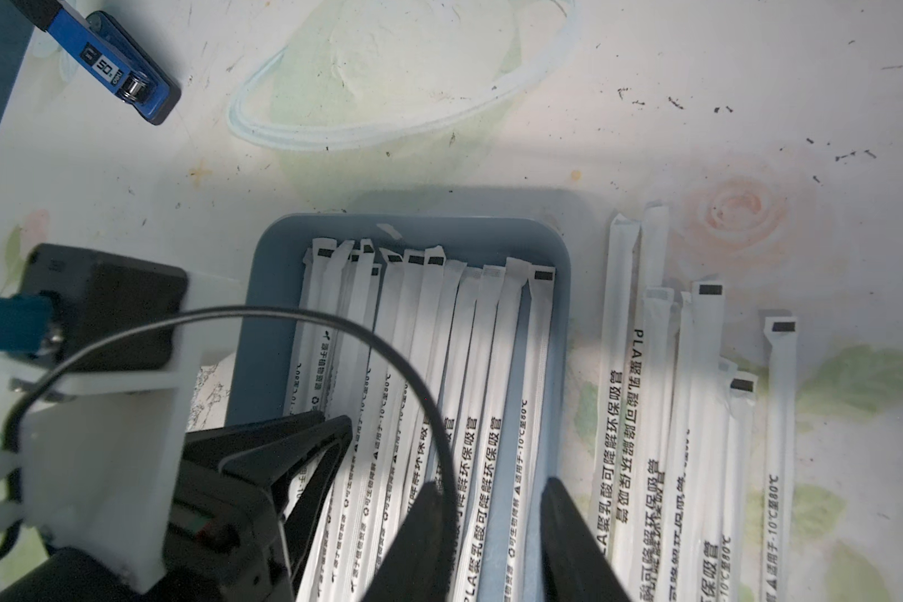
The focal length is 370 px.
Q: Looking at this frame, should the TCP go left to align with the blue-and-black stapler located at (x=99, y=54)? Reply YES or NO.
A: YES
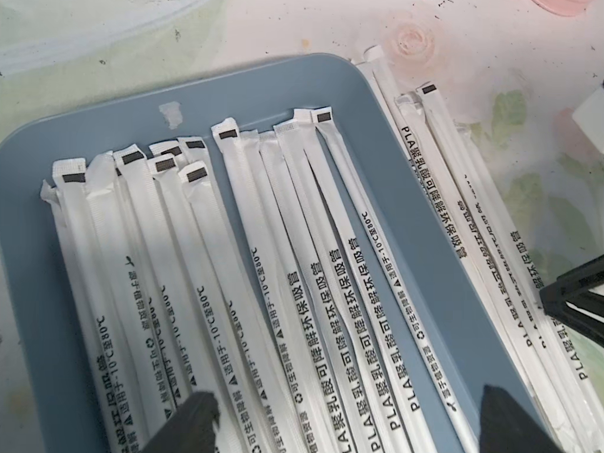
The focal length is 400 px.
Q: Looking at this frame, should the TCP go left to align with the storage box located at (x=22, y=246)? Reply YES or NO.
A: YES
